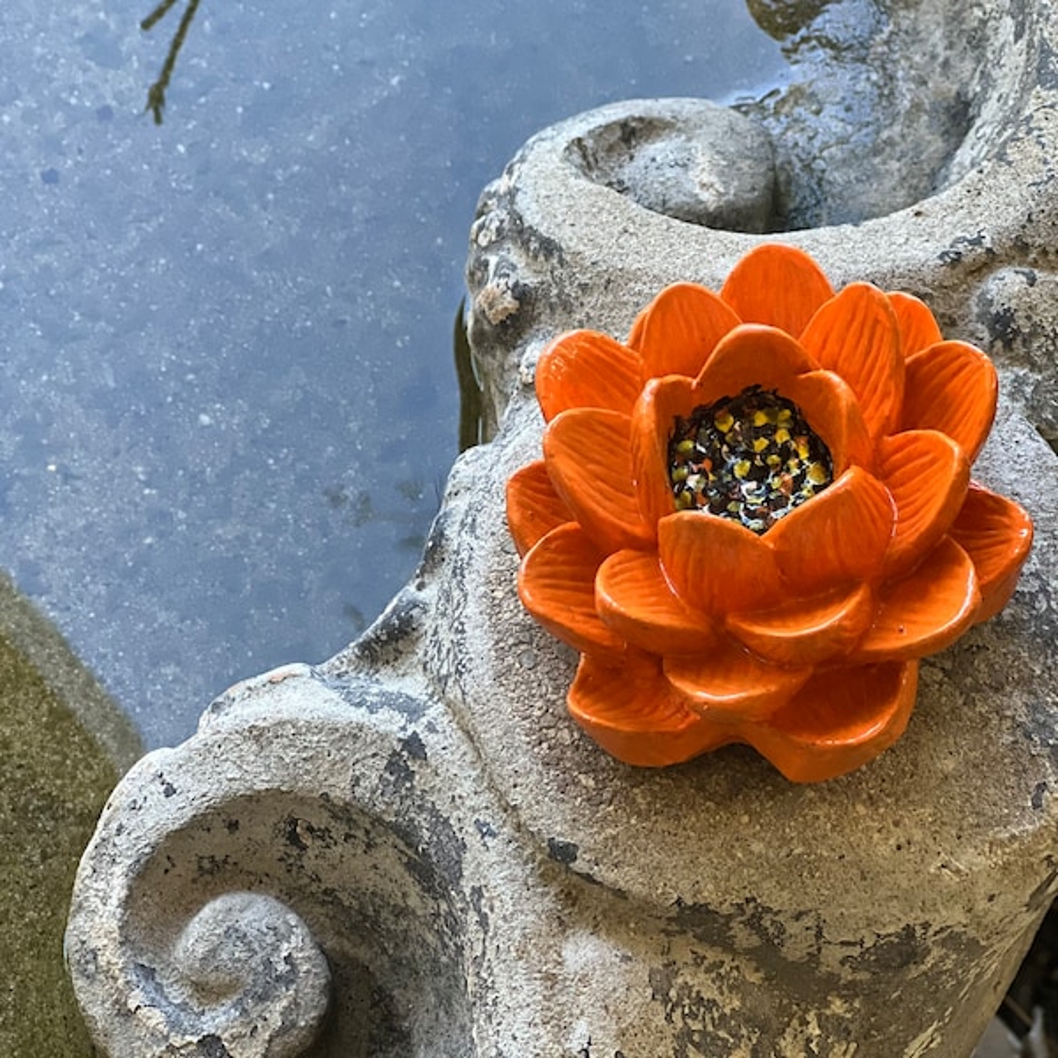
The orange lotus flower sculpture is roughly 14.9 cm across.
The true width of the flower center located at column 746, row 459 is 4.5 cm.
